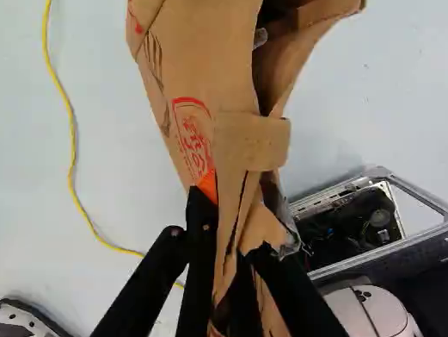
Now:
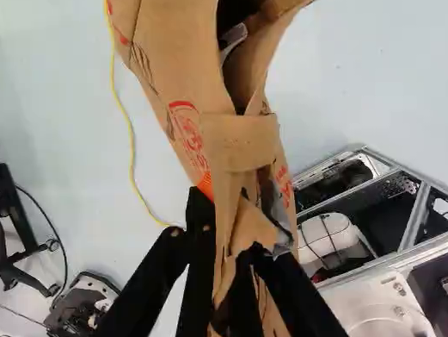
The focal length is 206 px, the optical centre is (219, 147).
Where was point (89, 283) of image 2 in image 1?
[12, 316]
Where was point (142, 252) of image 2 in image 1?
[84, 281]
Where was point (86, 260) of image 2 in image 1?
[10, 284]
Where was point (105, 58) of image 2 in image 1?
[37, 8]
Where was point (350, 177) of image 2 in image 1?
[369, 213]
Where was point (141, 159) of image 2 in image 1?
[86, 162]
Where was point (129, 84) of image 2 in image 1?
[72, 52]
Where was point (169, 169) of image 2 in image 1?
[126, 178]
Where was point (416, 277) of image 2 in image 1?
out of view
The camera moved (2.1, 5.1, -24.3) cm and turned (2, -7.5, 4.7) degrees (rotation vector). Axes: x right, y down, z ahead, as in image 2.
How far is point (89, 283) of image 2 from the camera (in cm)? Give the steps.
Same point in image 1: (12, 316)
Lens distortion: too large to triangulate
Depth ≈ 117.9 cm
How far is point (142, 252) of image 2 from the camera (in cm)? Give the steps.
Same point in image 1: (84, 281)
Lens distortion: small
Without the rotation = (84, 281) rotated by (-2, 7.5, -4.7) degrees = (128, 291)
Disparity in y = 291 − 252 = 39 px
Pixels from centre = 291 − 147 = 144 px
Depth = (focal length × move down − pixels from centre × move ahead) / disparity = (206 × 5.1 − 144 × (-24.3)) / 39 = (1050.6 − (-3499.2)) / 39 = 4549.8 / 39 = 116.7 cm
